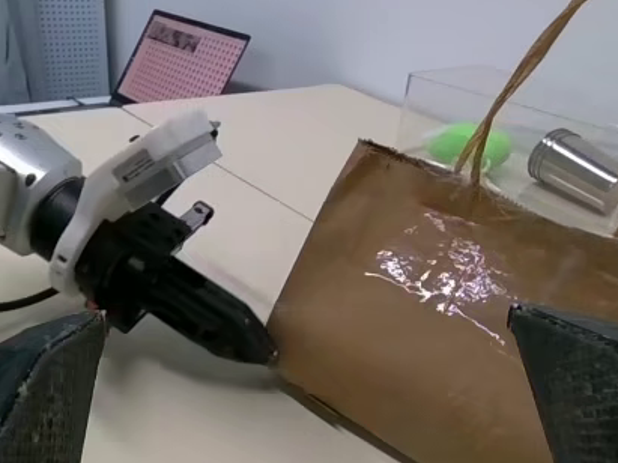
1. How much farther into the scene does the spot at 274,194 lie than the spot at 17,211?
about 0.270 m
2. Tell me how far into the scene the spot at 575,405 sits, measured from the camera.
about 0.087 m
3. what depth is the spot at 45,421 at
about 0.071 m
